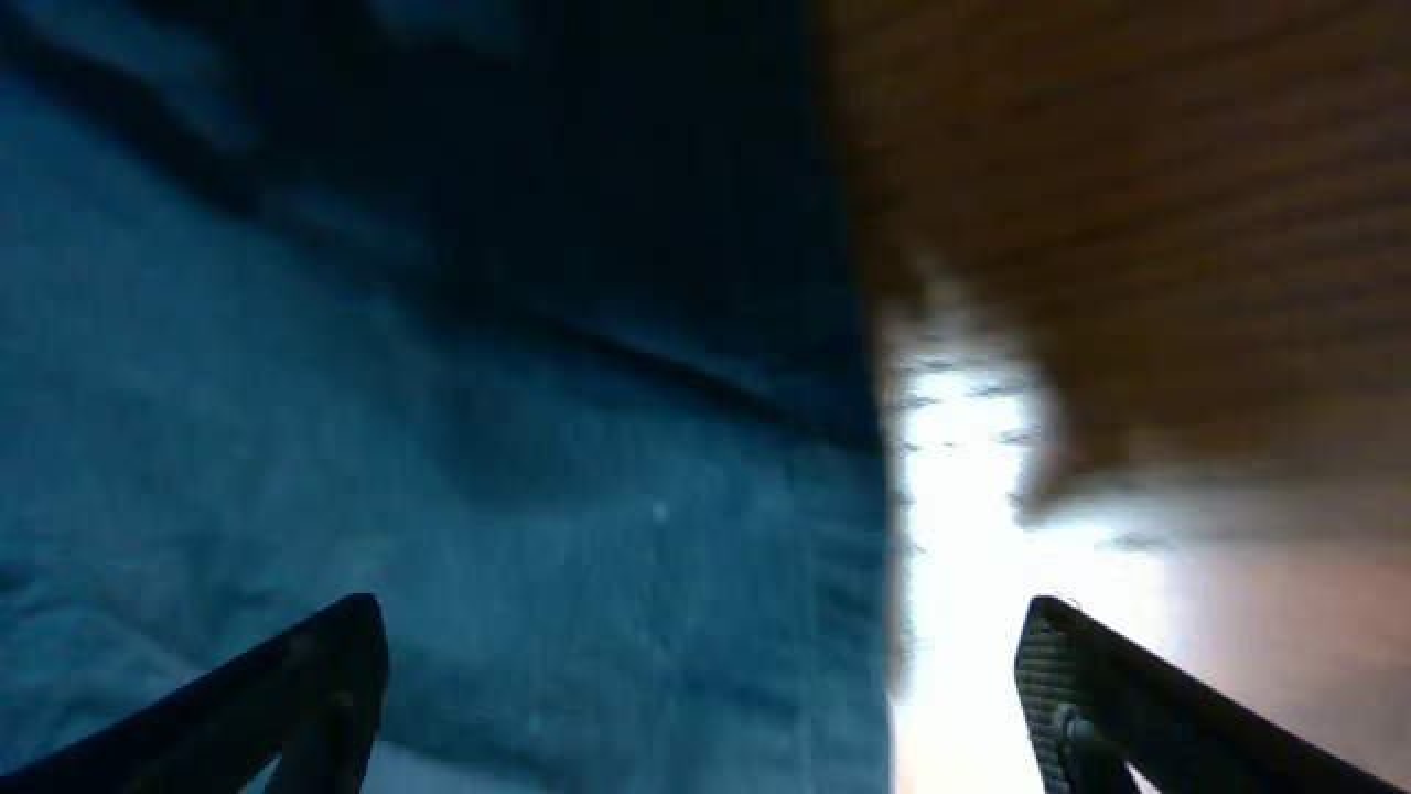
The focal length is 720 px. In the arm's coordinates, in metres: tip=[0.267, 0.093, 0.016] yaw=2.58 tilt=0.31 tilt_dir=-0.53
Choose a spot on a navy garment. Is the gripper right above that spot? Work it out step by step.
Navy garment: pixel (433, 351)
Going straight down, the gripper lands at: (753, 528)
Error right in the picture ≈ -0.059 m
Error up in the picture ≈ 0.024 m
Picture right, in the arm's axes = (cos(yaw), sin(yaw)) = (cos(2.58), sin(2.58)) = (-0.846, 0.533)
Picture up, in the arm's axes = (-sin(yaw), cos(yaw)) = (-0.533, -0.846)
Move = error right × picture right + error up × picture up = -0.059 × (-0.846, 0.533) + 0.024 × (-0.533, -0.846) = (0.037, -0.052) m
Goal = tip + move = (0.267, 0.093) + (0.037, -0.052) = (0.304, 0.041) m
Distance to move = √(0.037² + (-0.052)²) = 0.064 m
Lined up (within 0.02 m)? 0.064 ≥ 0.02, so no
